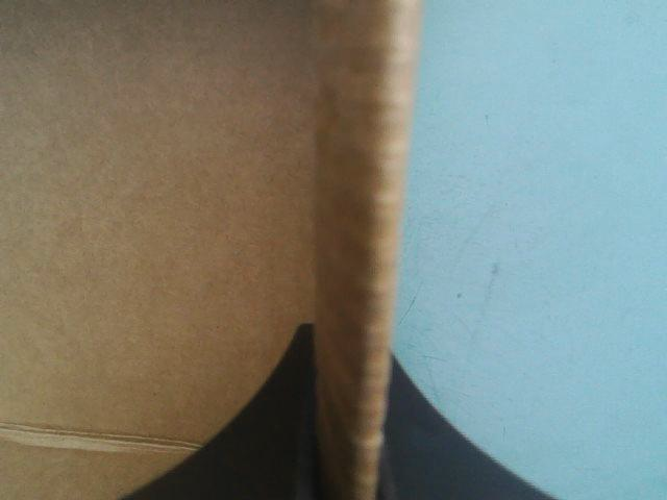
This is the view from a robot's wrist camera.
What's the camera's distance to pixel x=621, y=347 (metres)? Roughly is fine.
0.39 m
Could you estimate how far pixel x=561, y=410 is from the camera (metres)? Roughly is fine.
0.38 m
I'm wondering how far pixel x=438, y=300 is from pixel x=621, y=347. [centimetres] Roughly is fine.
14 cm
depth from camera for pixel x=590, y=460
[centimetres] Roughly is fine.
37 cm
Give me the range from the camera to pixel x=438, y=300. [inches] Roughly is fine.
17 in
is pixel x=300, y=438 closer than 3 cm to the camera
No
